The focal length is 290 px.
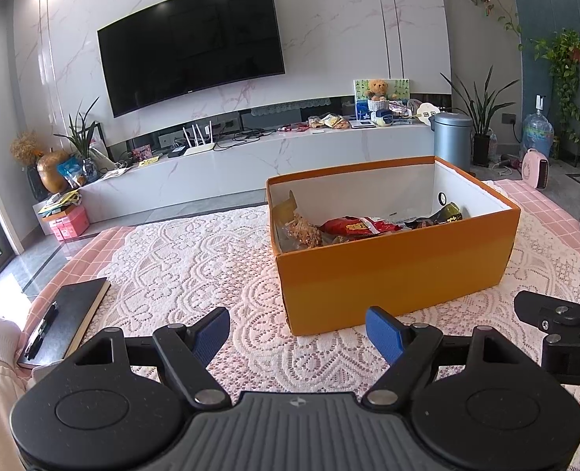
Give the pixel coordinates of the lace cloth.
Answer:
(186, 263)

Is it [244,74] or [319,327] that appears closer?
[319,327]

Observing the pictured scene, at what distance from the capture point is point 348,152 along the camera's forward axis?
5.460ft

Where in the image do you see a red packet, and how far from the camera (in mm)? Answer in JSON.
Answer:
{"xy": [358, 226], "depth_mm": 383}

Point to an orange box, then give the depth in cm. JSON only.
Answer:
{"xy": [394, 278], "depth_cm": 28.0}

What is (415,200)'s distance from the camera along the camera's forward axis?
0.47 m

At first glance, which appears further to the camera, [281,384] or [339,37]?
[339,37]

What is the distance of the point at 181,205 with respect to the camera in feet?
5.85

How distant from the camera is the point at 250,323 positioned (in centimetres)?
34.1

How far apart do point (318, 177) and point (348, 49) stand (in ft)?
5.20

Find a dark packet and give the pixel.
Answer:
[441,218]

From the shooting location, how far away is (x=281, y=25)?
57.25 inches

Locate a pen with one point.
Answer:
(42, 330)

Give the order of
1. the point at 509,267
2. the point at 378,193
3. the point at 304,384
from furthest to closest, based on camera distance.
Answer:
the point at 378,193 → the point at 509,267 → the point at 304,384

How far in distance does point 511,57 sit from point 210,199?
250.6 cm

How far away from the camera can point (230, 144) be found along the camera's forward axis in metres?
1.69

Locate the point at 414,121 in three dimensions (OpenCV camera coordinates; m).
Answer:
(0.776, -0.720, 1.621)

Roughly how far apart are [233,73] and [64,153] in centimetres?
144.1

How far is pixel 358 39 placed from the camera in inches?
59.25

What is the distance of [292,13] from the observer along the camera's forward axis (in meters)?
1.41

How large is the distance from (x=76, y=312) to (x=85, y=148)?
1.87 m

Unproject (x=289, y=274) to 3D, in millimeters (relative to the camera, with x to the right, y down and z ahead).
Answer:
(0, 35, 263)
